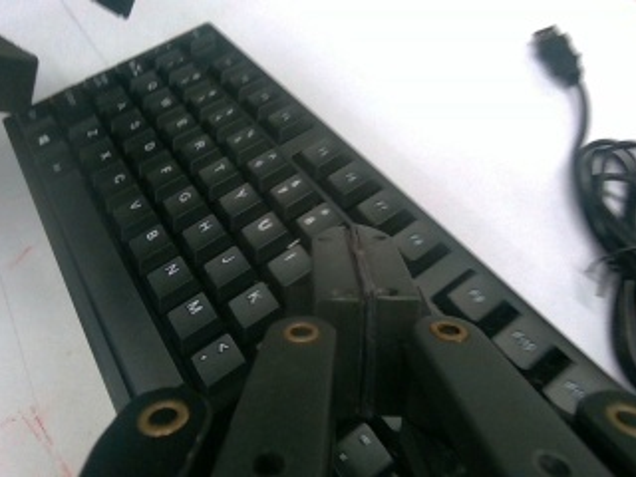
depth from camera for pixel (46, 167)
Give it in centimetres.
19.5
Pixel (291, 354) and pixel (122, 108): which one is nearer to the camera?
pixel (291, 354)
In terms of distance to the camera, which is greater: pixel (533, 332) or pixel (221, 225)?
pixel (221, 225)
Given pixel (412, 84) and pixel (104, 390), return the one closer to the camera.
pixel (104, 390)
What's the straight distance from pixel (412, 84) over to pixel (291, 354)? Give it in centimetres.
21.0
